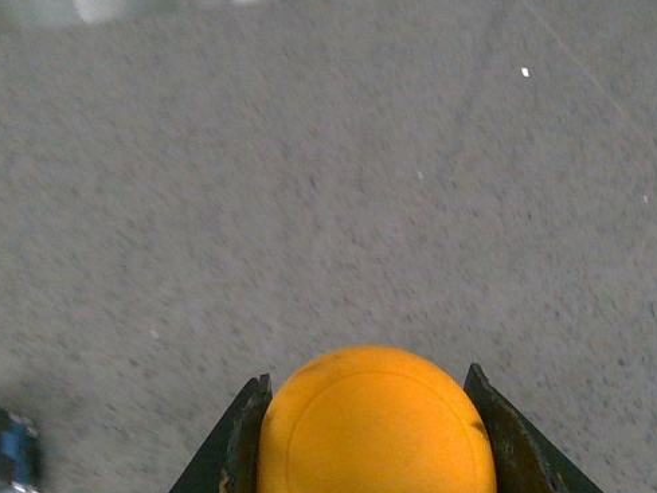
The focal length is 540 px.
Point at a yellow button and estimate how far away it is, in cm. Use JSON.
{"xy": [379, 484], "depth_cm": 7.6}
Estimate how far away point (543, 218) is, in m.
0.30
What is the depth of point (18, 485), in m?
0.19
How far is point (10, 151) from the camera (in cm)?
31.8
